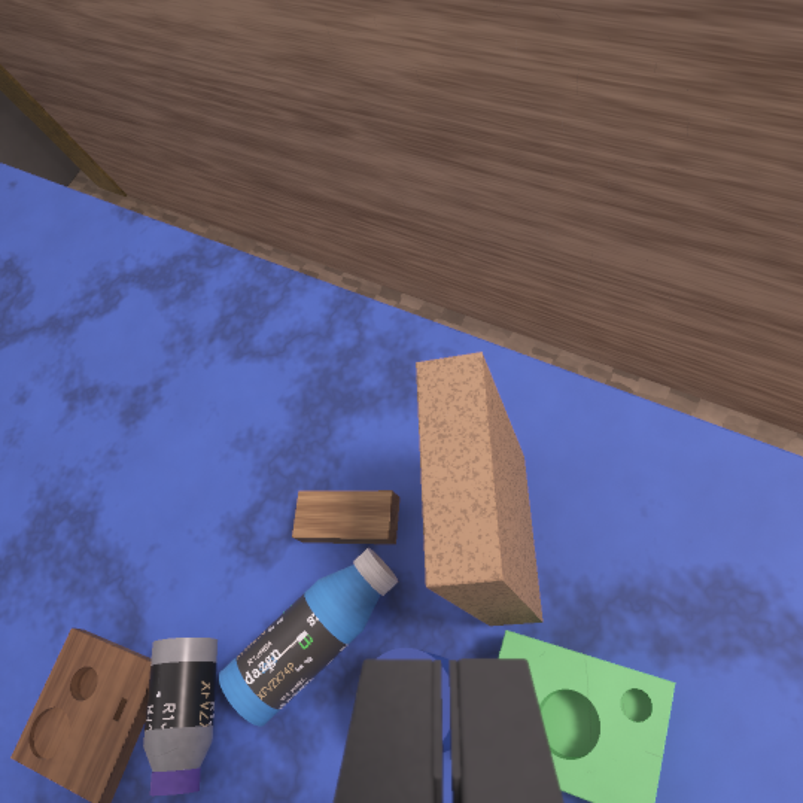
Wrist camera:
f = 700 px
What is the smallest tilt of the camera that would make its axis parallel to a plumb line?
around 29°
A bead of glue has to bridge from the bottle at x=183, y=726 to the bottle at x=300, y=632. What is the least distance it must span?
around 0.011 metres
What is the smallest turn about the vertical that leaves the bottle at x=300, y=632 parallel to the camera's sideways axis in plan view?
around 40°
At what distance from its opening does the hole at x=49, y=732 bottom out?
around 0.004 metres
